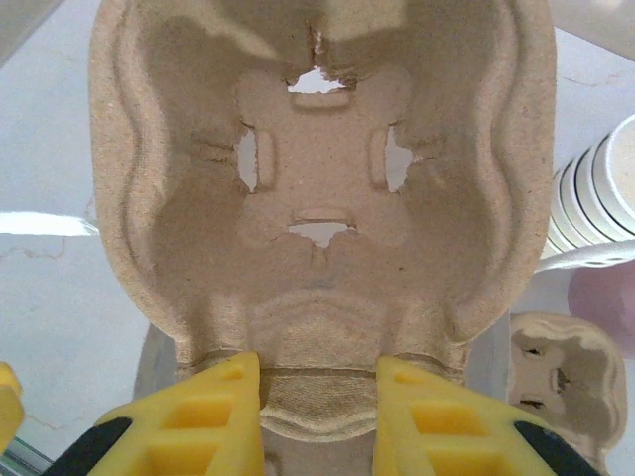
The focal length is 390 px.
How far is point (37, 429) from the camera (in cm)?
35.8
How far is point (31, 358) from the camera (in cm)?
37.4
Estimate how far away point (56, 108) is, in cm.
44.6
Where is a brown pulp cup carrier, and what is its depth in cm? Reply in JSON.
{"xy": [317, 188], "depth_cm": 12.2}
